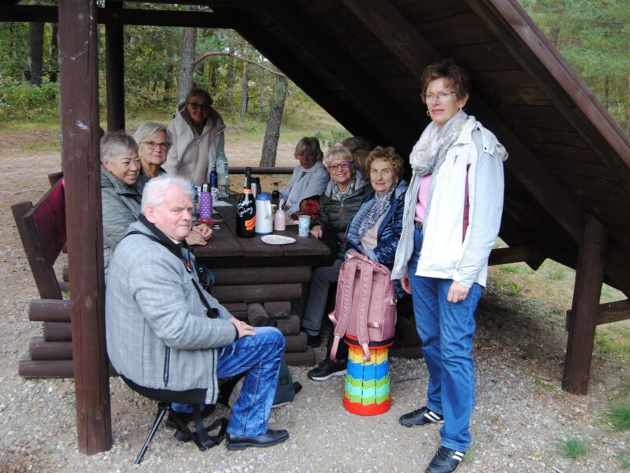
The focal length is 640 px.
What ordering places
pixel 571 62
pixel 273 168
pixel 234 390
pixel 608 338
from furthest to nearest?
pixel 571 62 → pixel 273 168 → pixel 608 338 → pixel 234 390

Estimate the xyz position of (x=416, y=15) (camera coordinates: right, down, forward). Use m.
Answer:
(0.59, -1.28, 3.70)

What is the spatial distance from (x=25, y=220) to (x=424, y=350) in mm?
2289

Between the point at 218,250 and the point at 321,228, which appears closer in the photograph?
the point at 218,250

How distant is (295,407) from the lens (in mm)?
3977

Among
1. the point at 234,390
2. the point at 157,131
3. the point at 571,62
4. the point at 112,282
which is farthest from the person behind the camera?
the point at 571,62

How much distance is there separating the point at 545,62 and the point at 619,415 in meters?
2.35

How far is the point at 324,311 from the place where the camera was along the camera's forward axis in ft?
15.9

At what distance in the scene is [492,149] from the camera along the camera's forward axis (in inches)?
123

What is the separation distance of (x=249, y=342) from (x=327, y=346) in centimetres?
145

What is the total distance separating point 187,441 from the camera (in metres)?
3.52

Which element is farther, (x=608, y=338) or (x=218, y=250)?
(x=608, y=338)

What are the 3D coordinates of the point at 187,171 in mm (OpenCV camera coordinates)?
(-1207, -620, 6184)

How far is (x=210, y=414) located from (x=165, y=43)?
18.5 metres

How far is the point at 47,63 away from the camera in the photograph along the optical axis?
84.5ft

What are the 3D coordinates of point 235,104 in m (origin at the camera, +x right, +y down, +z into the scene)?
(-3.51, -5.84, 28.59)

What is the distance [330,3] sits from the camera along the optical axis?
480cm

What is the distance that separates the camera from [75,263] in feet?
10.3

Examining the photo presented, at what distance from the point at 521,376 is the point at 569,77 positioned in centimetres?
242

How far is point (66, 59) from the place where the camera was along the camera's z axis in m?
3.00

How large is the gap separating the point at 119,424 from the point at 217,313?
97 centimetres

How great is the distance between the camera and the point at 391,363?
15.4ft

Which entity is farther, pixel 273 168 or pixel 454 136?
pixel 273 168
